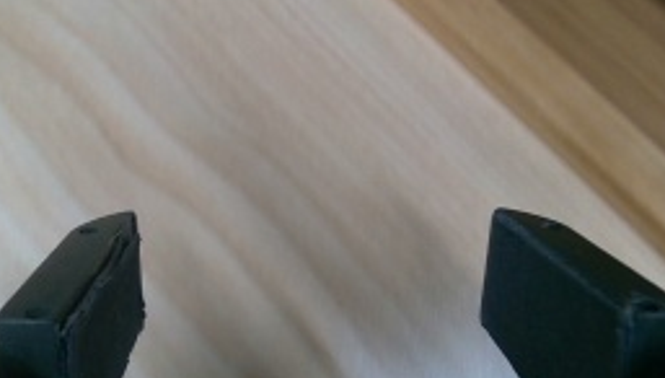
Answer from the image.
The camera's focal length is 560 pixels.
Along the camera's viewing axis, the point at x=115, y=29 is 15.8cm out.
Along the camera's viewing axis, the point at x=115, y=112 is 14.8cm out.
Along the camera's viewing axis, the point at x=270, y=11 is 17.5cm out.
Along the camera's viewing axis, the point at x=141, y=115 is 15.0cm out.
